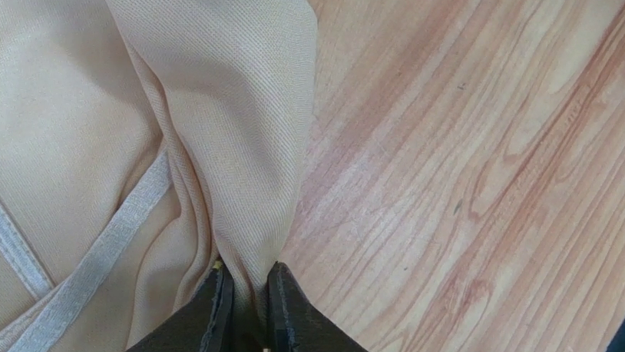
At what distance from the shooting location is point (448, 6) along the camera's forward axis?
0.183 meters

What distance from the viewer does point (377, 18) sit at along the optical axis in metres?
0.175

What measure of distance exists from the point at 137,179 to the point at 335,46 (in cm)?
7.8

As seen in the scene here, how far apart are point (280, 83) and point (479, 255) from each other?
4.02 inches

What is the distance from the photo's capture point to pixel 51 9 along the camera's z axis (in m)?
0.142

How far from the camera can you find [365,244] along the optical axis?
0.169 m

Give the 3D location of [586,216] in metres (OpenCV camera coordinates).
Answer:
(0.099, 0.015, 0.194)

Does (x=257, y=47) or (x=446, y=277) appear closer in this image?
(x=257, y=47)

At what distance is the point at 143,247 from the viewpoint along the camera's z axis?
5.70 inches

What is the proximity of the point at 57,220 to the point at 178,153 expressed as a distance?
4.1 centimetres

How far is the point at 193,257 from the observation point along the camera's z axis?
0.145 metres

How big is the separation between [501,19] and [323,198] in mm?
91

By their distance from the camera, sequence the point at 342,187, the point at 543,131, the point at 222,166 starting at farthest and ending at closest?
the point at 543,131, the point at 342,187, the point at 222,166

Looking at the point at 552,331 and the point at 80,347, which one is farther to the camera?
the point at 552,331

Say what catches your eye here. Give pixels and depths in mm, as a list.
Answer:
- cloth [239,106]: 120 mm

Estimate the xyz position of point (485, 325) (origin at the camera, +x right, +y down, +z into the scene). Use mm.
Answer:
(60, 53, 180)

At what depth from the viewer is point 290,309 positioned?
0.104 metres

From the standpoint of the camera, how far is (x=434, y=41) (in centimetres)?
18.0
